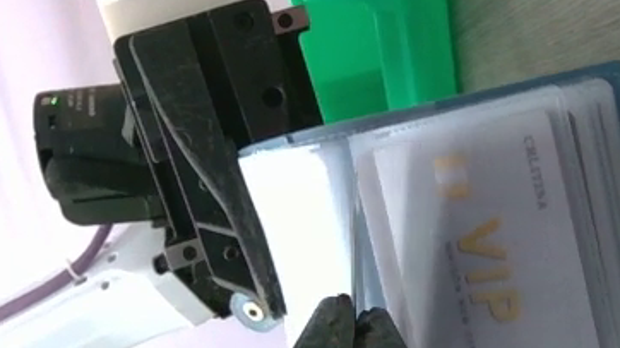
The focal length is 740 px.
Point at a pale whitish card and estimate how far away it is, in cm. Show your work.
Pixel: (468, 175)
Endpoints: (404, 305), (582, 266)
Span in pixels = √((582 − 404)² + (305 − 266)²) = 182 px
Real span ≈ 4.2 cm
Distance from the camera = focal length × real span / span in pixels = 740 × 4.2 / 182 = 17.1 cm
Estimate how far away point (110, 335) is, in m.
0.438
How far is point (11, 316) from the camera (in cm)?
43.6
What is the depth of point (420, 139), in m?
0.163
